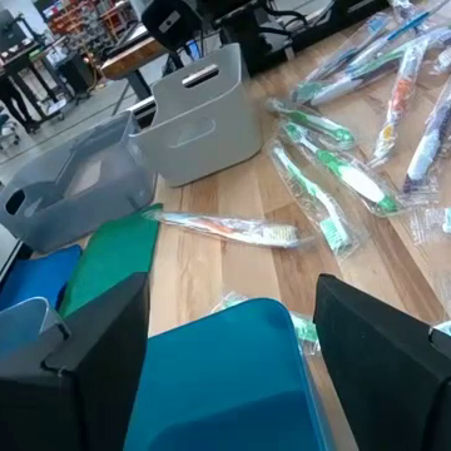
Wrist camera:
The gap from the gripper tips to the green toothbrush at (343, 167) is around 11.2 inches.
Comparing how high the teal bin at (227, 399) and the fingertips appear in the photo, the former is lower.
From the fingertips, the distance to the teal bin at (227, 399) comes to 5.8 inches.
